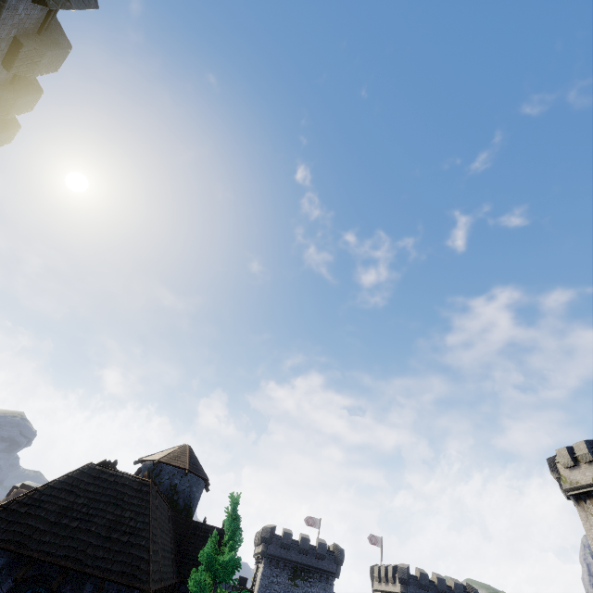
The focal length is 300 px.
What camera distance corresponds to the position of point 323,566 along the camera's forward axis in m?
40.3

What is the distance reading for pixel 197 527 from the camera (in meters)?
22.0

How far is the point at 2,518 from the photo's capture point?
35.4 ft

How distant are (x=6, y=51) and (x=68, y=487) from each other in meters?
16.0

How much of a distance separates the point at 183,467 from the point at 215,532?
10156mm

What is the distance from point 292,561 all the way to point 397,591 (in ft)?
51.4

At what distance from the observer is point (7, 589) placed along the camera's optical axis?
9828mm

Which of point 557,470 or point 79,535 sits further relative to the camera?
point 557,470

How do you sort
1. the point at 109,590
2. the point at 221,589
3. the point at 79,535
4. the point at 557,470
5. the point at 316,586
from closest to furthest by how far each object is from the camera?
1. the point at 109,590
2. the point at 79,535
3. the point at 221,589
4. the point at 557,470
5. the point at 316,586

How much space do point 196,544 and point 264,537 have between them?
2572 cm

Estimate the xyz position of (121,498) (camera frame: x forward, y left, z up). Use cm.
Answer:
(1268, 747, -862)

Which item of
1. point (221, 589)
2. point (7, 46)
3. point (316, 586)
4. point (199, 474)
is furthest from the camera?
point (316, 586)

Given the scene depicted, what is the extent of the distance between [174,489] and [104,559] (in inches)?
520

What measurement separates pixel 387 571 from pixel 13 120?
6458 cm

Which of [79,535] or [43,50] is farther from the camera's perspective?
[79,535]

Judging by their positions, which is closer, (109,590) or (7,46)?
(7,46)

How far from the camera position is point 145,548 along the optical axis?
11.2 meters

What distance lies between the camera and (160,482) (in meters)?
22.4

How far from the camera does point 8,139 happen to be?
43.2 ft

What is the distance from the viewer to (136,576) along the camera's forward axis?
1034cm

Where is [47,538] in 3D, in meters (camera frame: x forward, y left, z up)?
(10.60, 8.90, -8.66)

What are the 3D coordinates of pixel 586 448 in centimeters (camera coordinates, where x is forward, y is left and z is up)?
(2981, -2921, -1533)

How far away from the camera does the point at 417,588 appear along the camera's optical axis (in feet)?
134
